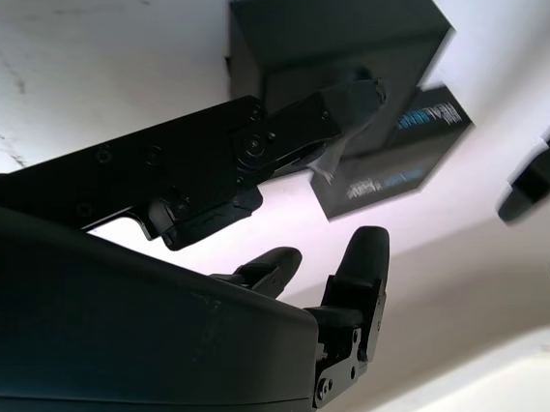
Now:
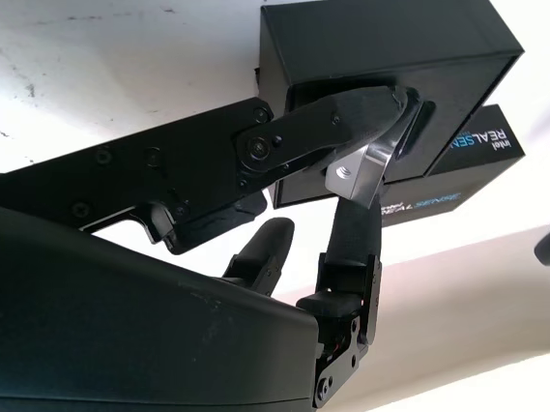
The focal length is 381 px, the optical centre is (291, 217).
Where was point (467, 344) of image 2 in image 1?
[451, 334]
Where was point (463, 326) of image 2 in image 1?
[446, 317]
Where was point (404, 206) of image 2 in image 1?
[375, 186]
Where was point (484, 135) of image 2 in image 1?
[435, 110]
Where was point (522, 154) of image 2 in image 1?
[472, 126]
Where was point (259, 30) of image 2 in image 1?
[228, 23]
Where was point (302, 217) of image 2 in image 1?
[279, 211]
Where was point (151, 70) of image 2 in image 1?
[131, 62]
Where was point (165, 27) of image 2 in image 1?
[143, 20]
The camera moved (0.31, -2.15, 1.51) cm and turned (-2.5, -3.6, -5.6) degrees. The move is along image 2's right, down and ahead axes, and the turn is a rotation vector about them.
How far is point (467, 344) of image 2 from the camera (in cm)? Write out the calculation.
In image 1: (451, 334)
Lens distortion: small
Corrected for the turn = (451, 334) rotated by (2.5, 3.6, 5.6) degrees = (466, 335)
Disparity in y = 335 - 344 = -9 px, too small to triangulate
Depth by eye ≈ 110.5 cm
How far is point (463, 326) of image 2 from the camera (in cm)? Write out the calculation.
In image 1: (446, 317)
Lens distortion: small
Corrected for the turn = (446, 317) rotated by (2.5, 3.6, 5.6) degrees = (463, 318)
Disparity in y = 318 - 326 = -8 px, too small to triangulate
Depth by eye ≈ 112.7 cm
